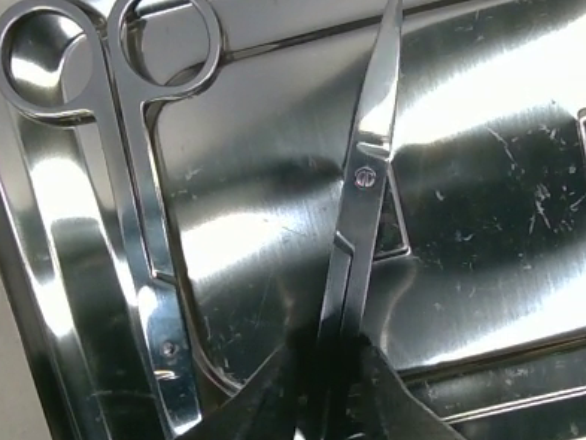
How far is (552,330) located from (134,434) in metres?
0.11

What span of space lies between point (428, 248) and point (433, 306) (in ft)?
0.05

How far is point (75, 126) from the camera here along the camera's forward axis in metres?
0.15

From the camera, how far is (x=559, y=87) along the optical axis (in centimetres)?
13.8

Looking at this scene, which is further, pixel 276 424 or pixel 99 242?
pixel 99 242

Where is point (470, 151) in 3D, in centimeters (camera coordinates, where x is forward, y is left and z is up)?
(14.2, -4.4, 1.7)

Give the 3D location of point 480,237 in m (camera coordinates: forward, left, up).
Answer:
(0.142, -0.047, -0.004)

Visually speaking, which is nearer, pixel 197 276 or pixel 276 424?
pixel 276 424

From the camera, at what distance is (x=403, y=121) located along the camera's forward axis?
14.3 cm

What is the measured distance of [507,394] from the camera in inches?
5.62

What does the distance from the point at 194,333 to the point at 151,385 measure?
1.9cm

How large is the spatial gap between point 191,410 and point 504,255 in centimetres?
9.0

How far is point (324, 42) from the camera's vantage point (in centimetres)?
14.4

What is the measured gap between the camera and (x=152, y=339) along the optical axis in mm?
153

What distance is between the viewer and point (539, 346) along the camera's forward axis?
0.14 m

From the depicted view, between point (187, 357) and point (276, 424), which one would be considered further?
point (187, 357)

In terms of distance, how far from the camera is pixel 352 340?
5.75 inches

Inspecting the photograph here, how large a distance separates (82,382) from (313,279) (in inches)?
2.62

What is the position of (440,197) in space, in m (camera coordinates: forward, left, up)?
(0.143, -0.037, 0.006)

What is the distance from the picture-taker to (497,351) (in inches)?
5.63

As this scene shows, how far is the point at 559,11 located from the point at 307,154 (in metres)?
0.07
